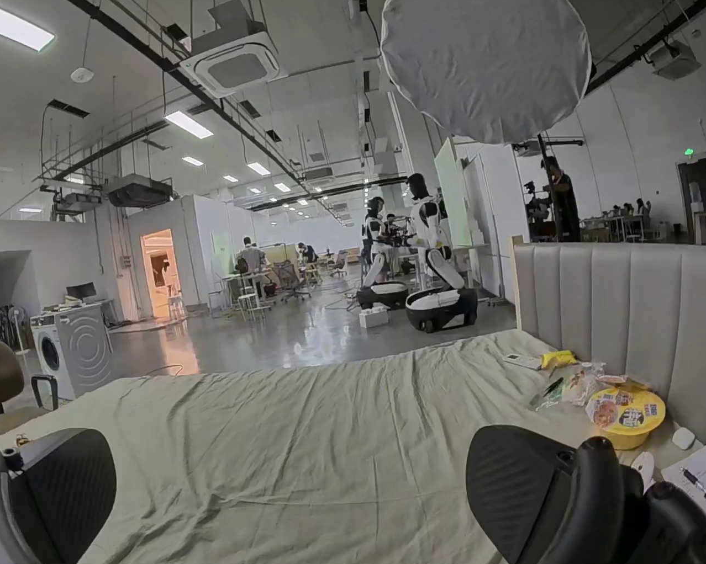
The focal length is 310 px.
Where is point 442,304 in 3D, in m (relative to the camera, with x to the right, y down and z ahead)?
(0.859, 0.216, 2.951)

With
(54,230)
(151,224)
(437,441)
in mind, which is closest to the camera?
(437,441)

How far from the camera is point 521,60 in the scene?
0.88 meters

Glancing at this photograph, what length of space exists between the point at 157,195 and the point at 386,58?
7.38 metres

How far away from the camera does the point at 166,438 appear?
0.71 metres

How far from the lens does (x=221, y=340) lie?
425.5 centimetres

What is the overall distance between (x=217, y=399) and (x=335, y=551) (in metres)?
0.77

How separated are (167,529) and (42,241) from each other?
7.98m

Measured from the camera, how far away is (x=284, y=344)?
3.61 m

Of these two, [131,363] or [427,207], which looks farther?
[131,363]

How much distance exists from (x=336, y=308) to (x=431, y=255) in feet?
8.47

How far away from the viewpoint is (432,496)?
0.47 m

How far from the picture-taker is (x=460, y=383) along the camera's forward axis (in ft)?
2.92

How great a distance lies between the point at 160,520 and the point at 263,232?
24.629 feet

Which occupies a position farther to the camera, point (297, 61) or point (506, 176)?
point (297, 61)

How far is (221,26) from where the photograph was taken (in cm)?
374.0

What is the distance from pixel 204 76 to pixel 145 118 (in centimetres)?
400.1

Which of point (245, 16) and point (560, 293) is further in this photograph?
point (245, 16)

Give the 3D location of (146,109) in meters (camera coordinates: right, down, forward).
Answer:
(-4.394, -3.920, 5.184)

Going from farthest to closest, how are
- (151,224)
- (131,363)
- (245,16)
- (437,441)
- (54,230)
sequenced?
1. (151,224)
2. (54,230)
3. (245,16)
4. (131,363)
5. (437,441)

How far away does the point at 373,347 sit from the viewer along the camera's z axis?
2951 mm

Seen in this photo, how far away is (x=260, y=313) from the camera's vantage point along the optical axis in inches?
232.18

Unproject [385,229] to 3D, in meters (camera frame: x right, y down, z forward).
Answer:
(0.428, -0.666, 3.968)
